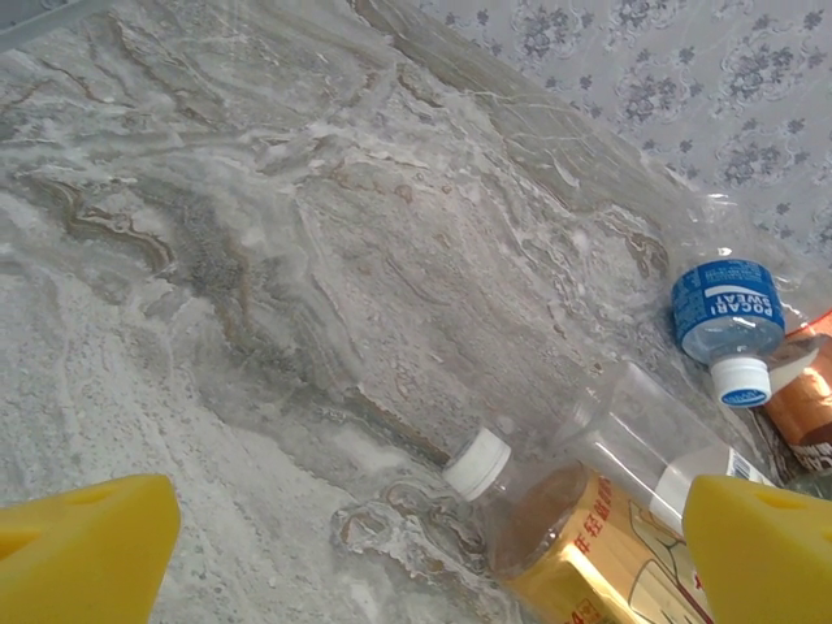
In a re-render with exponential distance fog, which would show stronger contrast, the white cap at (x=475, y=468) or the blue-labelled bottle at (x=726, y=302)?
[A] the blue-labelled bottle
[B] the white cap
[B]
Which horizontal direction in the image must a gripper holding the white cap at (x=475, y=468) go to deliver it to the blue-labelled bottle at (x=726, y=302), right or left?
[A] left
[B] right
[B]
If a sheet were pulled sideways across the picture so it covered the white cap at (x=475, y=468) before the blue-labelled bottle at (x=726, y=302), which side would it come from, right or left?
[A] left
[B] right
[A]
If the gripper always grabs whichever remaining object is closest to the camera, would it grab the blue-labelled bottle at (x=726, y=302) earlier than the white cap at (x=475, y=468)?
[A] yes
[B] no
[B]
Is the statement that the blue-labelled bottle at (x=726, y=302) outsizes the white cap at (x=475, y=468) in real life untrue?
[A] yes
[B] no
[B]
